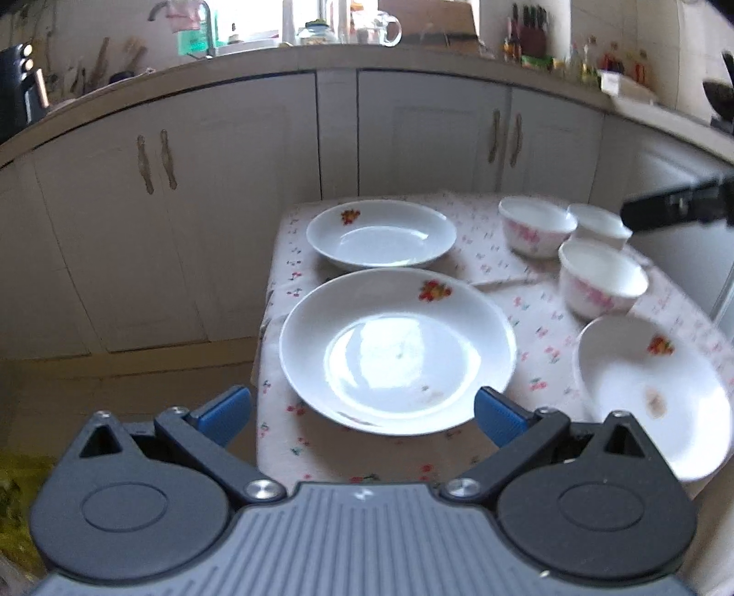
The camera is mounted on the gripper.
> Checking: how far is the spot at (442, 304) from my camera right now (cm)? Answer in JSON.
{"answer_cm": 31.5}
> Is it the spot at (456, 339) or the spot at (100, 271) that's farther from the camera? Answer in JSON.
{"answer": "spot at (100, 271)"}
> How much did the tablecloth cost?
Can't tell from the photo.
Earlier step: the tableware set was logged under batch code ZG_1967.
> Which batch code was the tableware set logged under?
The tableware set was logged under batch code ZG_1967.
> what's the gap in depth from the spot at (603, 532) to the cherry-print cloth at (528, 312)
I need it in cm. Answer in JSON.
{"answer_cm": 29.0}
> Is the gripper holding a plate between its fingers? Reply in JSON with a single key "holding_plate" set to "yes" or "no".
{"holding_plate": "no"}
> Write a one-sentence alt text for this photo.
A gripper with blue-tipped fingers faces a kitchen table set with white floral dishes on a patterned tablecloth.
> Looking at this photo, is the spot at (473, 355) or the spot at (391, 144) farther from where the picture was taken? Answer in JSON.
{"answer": "spot at (391, 144)"}
